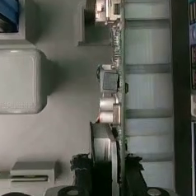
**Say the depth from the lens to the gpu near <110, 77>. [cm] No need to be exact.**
15 cm

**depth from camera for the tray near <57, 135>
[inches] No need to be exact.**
11 in

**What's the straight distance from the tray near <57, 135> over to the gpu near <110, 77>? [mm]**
146 mm

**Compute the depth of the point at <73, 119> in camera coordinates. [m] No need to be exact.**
0.29 m

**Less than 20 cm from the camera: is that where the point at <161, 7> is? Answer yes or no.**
No

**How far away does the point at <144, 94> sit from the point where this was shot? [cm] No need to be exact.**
29 cm

